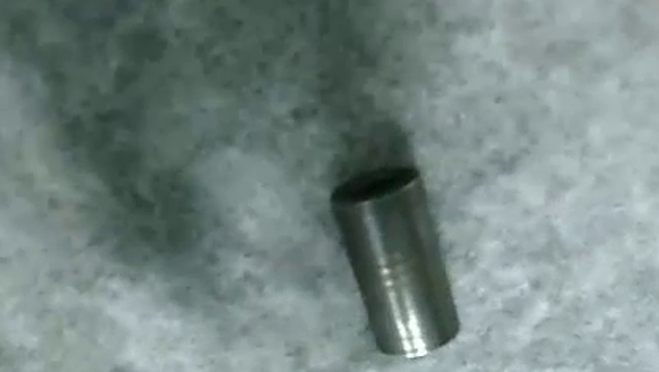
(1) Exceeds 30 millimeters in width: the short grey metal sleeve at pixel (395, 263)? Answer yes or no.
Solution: no
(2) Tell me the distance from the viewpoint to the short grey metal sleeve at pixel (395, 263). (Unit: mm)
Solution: 135 millimeters
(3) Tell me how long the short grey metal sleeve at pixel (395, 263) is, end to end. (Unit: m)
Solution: 0.037 meters
